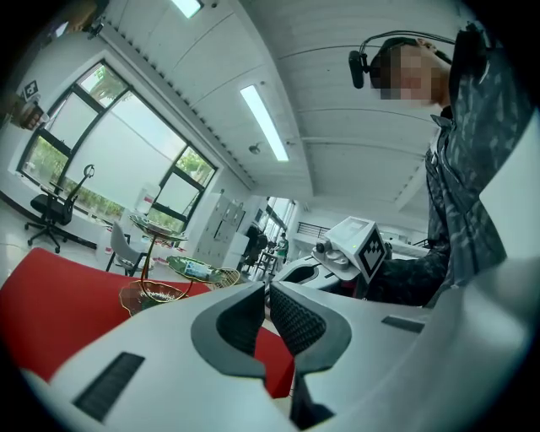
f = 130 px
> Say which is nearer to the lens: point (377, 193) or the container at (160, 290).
That would be the container at (160, 290).
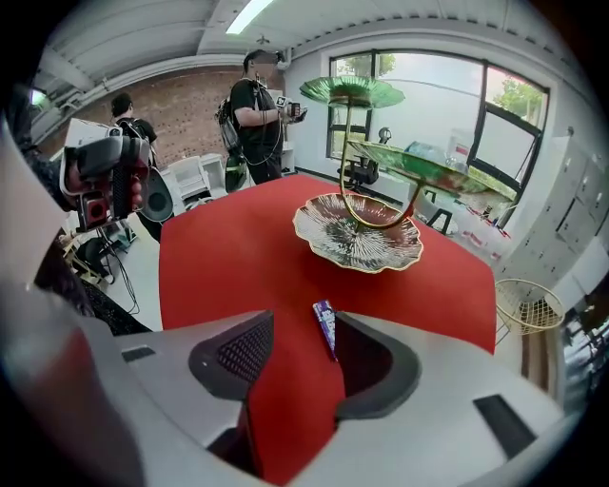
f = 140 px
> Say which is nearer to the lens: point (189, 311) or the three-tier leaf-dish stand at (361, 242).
That would be point (189, 311).
